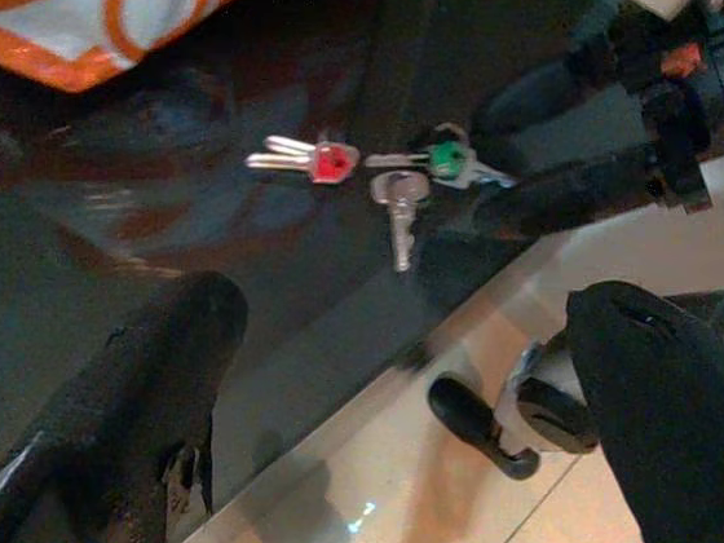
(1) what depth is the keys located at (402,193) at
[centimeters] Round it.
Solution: That's 25 centimeters.
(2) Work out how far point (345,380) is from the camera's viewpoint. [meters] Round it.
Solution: Close to 0.23 meters.
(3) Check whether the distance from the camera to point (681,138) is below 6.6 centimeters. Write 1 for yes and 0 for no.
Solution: 0
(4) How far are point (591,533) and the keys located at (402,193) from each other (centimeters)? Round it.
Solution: 68 centimeters or so.
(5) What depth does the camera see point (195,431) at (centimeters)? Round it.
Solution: I'd estimate 8 centimeters.
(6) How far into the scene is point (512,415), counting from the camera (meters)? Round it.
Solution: Estimated at 0.52 meters.
